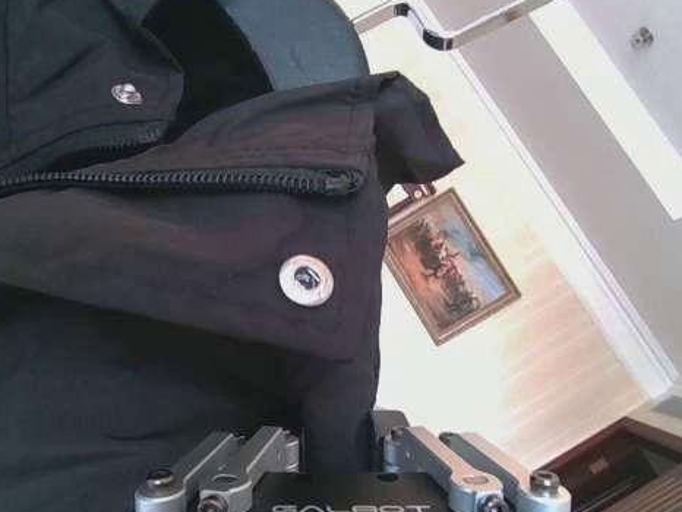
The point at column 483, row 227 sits 3.74 m from the camera.
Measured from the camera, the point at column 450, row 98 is 3.83 m away.
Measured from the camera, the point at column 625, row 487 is 3.35 m away.
